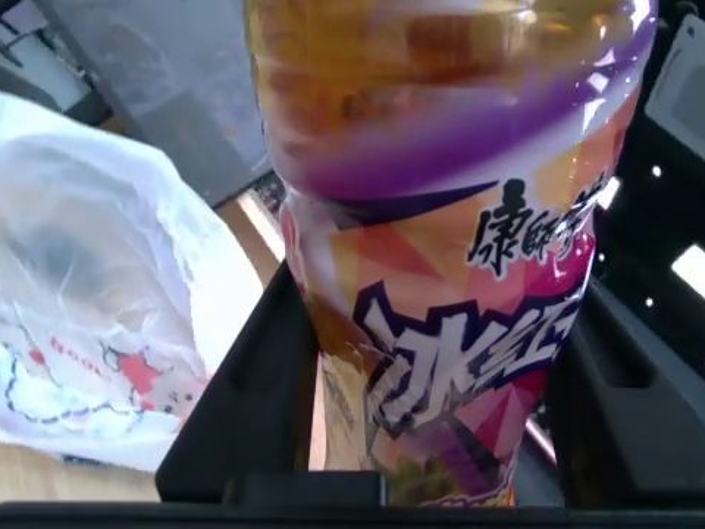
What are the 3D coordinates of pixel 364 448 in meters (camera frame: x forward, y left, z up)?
(0.098, -0.003, -0.038)

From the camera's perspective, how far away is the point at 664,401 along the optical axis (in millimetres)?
72

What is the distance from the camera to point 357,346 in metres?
0.083

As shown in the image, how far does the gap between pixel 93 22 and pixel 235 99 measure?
0.763ft

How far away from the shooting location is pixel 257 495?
6.0 centimetres

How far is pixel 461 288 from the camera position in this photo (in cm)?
7.2

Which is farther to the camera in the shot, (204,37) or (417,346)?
(204,37)

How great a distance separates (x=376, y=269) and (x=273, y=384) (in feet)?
0.089

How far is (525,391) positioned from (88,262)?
0.490 meters

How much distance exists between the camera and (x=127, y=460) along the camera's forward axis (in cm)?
34.6

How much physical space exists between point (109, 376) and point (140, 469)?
0.361 ft

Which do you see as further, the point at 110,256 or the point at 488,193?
the point at 110,256

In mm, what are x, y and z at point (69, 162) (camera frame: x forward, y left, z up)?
(415, 235, 85)

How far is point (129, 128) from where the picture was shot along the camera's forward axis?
0.680 meters

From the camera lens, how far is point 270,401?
0.078m

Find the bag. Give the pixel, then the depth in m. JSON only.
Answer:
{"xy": [52, 307], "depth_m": 0.437}

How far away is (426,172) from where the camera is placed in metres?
0.062

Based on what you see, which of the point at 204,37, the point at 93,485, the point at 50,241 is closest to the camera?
the point at 93,485
